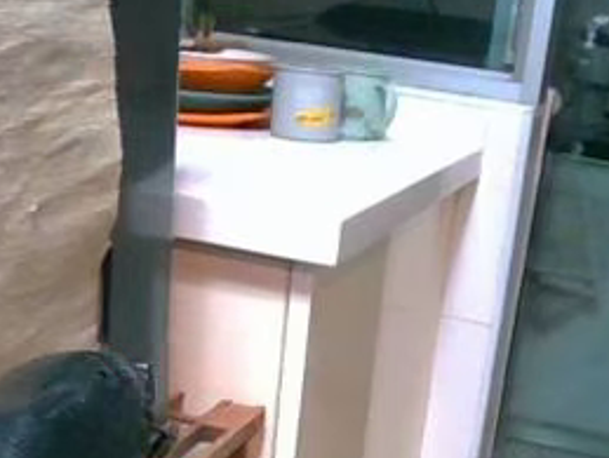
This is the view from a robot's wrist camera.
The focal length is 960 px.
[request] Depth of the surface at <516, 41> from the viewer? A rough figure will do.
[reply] 114 centimeters
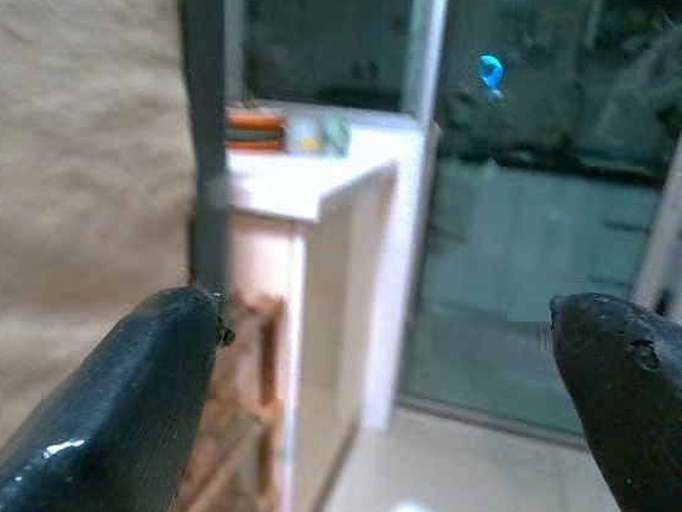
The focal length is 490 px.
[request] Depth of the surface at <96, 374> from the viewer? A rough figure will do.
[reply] 7 centimeters
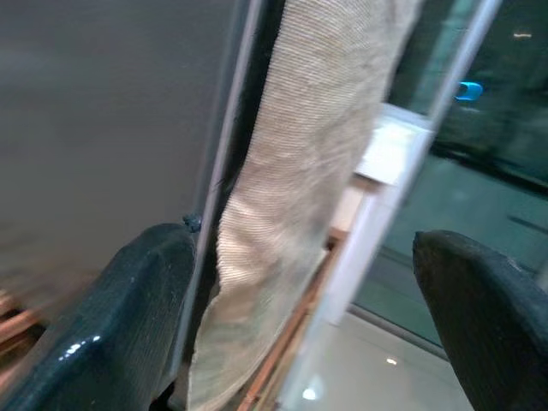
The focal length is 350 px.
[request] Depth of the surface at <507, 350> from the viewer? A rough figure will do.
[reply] 6 centimeters
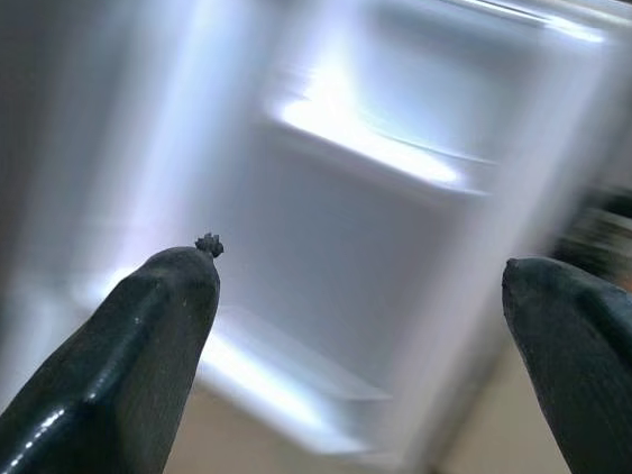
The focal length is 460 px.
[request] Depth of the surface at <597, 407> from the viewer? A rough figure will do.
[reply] 7 centimeters
